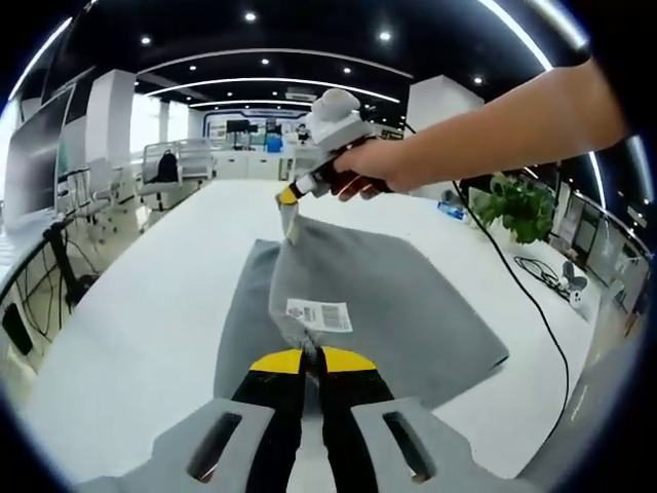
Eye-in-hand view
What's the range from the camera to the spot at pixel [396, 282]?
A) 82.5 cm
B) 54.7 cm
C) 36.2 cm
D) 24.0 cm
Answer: C
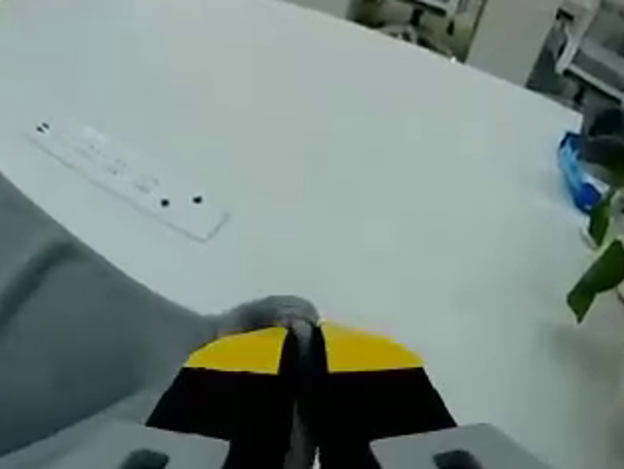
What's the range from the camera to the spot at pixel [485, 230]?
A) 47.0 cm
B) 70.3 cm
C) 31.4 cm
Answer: A
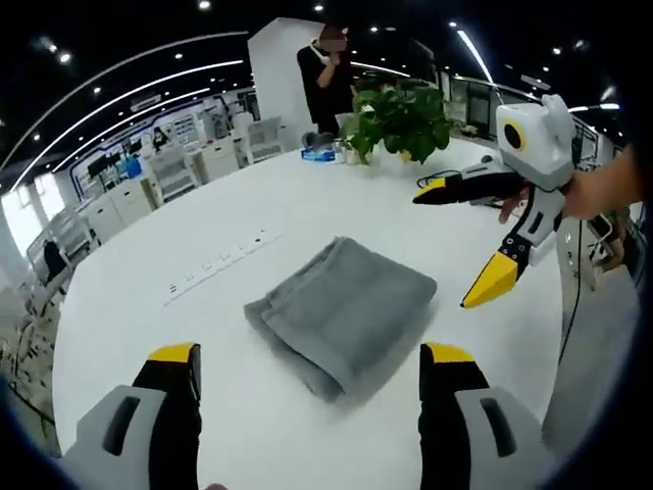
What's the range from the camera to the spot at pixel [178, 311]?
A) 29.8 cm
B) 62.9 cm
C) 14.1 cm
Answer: A
